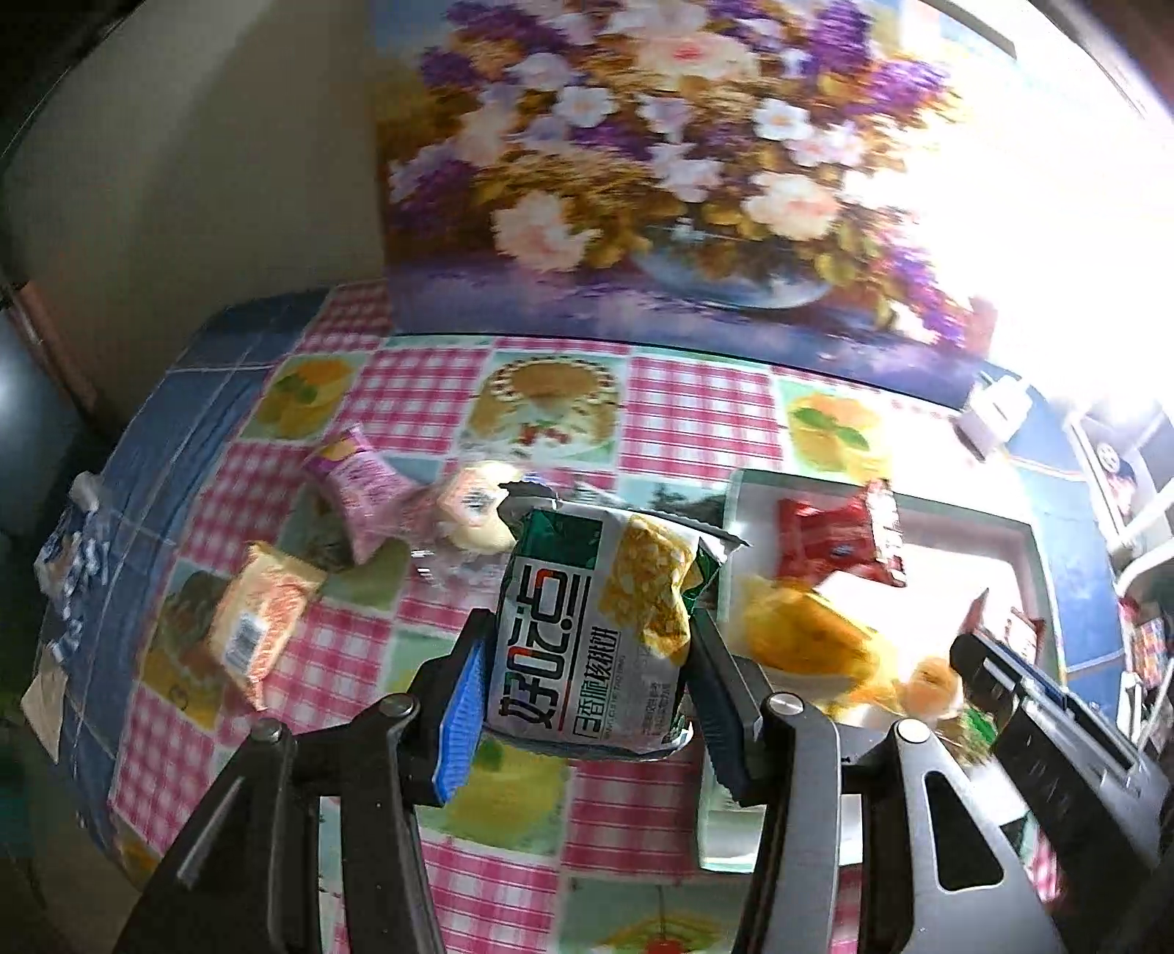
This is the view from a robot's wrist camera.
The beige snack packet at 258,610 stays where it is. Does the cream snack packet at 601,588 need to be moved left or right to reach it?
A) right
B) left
B

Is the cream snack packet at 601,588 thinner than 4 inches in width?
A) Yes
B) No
A

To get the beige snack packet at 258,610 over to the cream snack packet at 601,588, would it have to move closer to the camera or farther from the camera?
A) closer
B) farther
A

